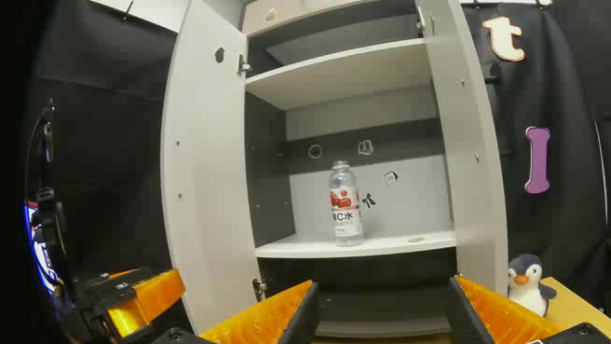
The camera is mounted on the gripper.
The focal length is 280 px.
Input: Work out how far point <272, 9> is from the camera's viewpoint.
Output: It's roughly 68.3 cm from the lens.
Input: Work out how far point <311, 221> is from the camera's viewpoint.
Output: It's roughly 95.2 cm from the lens.
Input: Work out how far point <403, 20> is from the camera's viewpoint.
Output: It's roughly 65.8 cm from the lens.
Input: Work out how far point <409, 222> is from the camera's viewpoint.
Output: It's roughly 80.2 cm from the lens.
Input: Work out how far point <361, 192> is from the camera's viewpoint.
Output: It's roughly 87.0 cm from the lens.
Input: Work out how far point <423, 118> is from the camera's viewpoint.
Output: It's roughly 78.9 cm from the lens.
